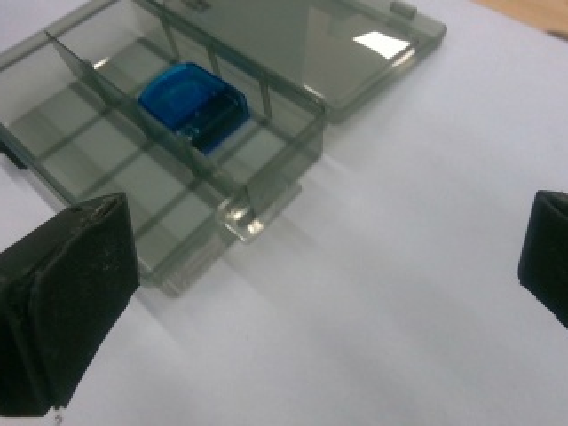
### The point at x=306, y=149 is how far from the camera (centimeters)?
The distance from the camera to the point at x=306, y=149 is 21.7cm.

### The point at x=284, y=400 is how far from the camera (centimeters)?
The distance from the camera to the point at x=284, y=400 is 18.1cm.

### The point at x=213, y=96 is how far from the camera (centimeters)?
The distance from the camera to the point at x=213, y=96 is 25.1cm.

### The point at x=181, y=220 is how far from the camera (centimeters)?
The distance from the camera to the point at x=181, y=220 is 22.9cm.

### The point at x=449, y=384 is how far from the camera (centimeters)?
The distance from the camera to the point at x=449, y=384 is 17.6cm.

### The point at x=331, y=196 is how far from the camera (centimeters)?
The distance from the camera to the point at x=331, y=196 is 23.3cm.

